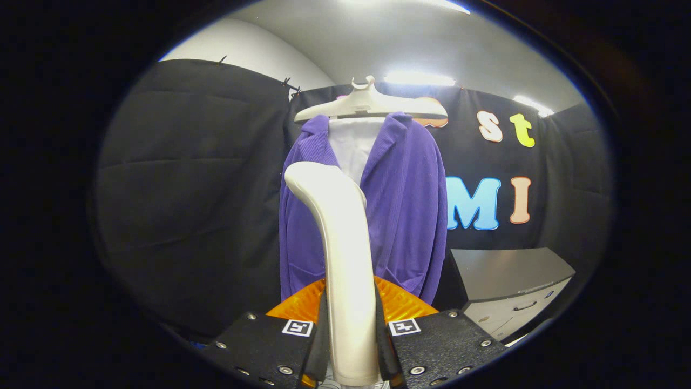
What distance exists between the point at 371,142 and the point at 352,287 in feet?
1.067

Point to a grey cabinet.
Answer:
(507, 281)

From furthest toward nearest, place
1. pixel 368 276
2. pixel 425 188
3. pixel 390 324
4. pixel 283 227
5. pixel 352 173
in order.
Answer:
pixel 283 227 > pixel 352 173 > pixel 425 188 > pixel 368 276 > pixel 390 324

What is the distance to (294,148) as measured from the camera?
1.312 ft

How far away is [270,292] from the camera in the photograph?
2.809ft

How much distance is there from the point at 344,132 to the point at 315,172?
0.271 metres

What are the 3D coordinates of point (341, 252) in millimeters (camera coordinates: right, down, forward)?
(-6, 37, 108)

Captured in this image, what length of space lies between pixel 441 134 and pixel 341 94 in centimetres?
64.1

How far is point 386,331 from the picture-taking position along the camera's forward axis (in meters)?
0.063

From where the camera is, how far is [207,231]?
0.595m

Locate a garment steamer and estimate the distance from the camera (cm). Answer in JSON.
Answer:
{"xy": [345, 260], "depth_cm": 10.5}

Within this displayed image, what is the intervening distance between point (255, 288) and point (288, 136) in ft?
3.422

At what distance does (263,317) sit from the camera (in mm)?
62

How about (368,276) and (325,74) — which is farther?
(325,74)

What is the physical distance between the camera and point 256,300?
775 mm

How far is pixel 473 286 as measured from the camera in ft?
1.018

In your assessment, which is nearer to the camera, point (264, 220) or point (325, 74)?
point (264, 220)

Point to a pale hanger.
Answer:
(373, 105)

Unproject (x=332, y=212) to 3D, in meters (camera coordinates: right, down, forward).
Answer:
(-0.013, 0.009, 0.121)

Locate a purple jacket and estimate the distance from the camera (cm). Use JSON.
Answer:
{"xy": [411, 215], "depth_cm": 32.8}

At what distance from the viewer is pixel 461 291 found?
330mm

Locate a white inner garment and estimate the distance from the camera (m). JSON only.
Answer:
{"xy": [353, 146], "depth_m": 0.362}
